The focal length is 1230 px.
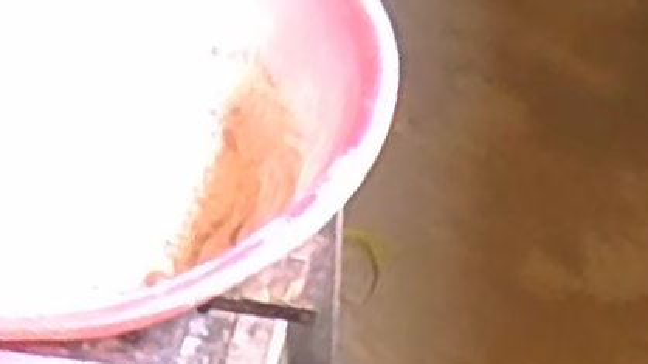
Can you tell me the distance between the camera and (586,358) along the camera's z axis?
1849 mm

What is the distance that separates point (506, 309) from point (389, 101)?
1.17 metres

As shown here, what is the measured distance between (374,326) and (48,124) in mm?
912

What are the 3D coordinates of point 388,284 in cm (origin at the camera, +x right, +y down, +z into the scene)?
(9.4, 15.2, 184.8)

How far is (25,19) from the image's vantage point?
979 millimetres

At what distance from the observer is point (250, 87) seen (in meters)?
0.92

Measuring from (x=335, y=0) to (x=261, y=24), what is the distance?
0.10m

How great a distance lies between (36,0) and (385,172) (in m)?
1.02

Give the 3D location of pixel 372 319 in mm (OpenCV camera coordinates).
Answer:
(69, 200, 1802)

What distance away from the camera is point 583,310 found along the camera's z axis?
6.249 ft

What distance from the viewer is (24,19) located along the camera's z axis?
0.98 meters

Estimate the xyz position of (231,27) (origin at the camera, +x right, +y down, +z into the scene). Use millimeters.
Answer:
(-71, -120, 945)

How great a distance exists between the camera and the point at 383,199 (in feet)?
6.31

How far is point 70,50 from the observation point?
3.200 feet

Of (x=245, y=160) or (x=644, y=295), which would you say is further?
(x=644, y=295)

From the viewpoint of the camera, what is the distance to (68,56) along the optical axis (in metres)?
0.98

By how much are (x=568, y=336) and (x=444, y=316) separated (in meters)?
0.19

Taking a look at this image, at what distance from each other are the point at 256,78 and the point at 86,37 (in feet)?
0.50

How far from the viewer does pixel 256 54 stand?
3.076 feet
